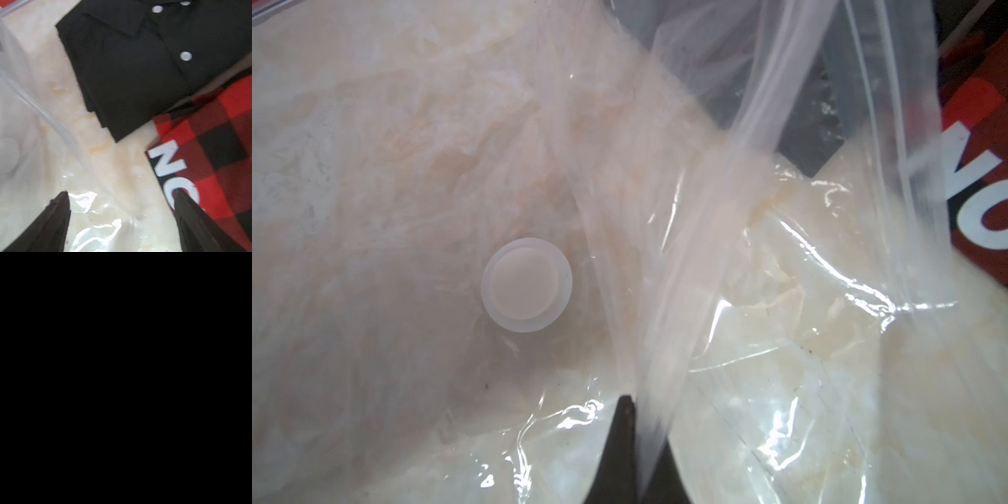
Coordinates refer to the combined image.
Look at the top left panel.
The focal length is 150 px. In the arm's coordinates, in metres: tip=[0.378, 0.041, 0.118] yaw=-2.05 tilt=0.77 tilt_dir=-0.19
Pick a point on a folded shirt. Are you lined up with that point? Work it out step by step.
Folded shirt: pixel (135, 69)
Where the gripper would land, going straight down: (141, 182)
Error right in the image ≈ 0.001 m
Error up in the image ≈ 0.138 m
Image right, in the arm's axes = (cos(yaw), sin(yaw)) = (cos(-2.05), sin(-2.05)) = (-0.461, -0.887)
Image up, in the arm's axes = (-sin(yaw), cos(yaw)) = (0.887, -0.461)
Move = error right · image right + error up · image up = 0.001 · (-0.461, -0.887) + 0.138 · (0.887, -0.461) = (0.122, -0.065) m
Target = tip + move = (0.378, 0.041) + (0.122, -0.065) = (0.500, -0.024) m
Distance to move = √(0.122² + (-0.065)²) = 0.138 m
Lined up (within 0.02 m)? 0.138 ≥ 0.02, so no
